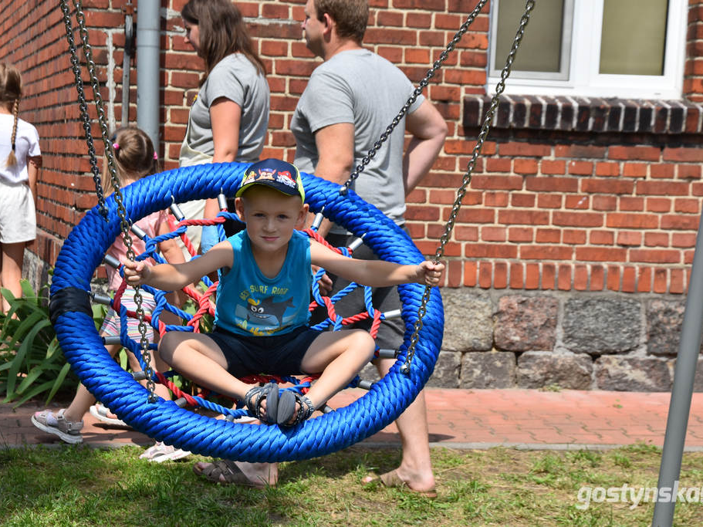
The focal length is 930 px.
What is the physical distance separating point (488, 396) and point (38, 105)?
443 cm

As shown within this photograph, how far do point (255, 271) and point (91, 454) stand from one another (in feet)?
4.82

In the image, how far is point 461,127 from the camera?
19.4 feet

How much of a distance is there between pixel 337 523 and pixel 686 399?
1.34m

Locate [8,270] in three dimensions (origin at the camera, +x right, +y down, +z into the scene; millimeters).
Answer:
(-2425, 49, 6591)

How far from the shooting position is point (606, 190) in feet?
19.7

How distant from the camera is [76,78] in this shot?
2917 mm

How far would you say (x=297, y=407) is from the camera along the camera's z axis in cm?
290

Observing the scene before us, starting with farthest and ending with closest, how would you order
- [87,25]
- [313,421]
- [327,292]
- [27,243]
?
[27,243], [87,25], [327,292], [313,421]

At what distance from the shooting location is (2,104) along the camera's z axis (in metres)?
6.41

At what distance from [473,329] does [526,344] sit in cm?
36

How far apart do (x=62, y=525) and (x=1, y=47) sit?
7948mm

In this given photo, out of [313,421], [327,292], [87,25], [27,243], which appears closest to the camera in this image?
[313,421]

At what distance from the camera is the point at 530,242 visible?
236 inches

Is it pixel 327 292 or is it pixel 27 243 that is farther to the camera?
pixel 27 243

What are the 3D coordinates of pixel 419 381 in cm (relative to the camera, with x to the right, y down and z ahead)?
(23, 40, 318)

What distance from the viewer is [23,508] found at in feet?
11.3

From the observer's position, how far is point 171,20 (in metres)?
5.63

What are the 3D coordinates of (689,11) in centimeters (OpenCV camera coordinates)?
(220, -163, 605)

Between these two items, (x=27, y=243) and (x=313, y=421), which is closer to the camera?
(x=313, y=421)

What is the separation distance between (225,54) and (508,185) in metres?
2.31

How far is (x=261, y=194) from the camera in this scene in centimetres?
307

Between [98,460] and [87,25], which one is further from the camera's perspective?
[87,25]
